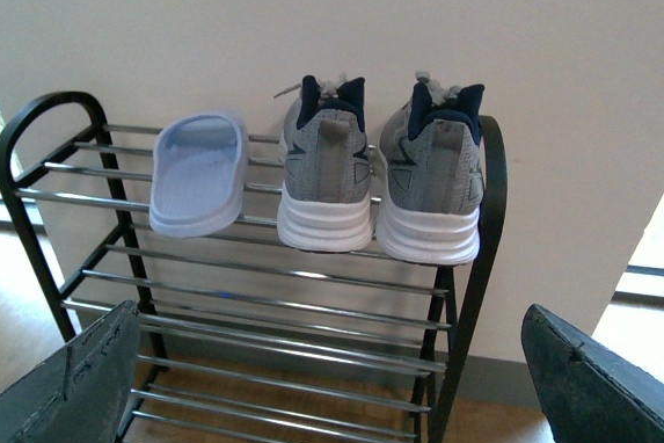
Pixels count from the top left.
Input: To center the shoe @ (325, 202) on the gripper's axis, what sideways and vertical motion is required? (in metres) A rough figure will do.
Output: right: 0.02, down: 0.11
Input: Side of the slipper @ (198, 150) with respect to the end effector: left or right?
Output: left
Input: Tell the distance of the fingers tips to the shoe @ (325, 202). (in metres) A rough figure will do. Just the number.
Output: 0.27
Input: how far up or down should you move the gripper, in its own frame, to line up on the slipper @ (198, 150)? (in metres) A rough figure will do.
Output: down: 0.12
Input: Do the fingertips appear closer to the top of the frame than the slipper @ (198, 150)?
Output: no
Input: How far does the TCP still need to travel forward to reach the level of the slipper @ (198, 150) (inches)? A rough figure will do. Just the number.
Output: 15
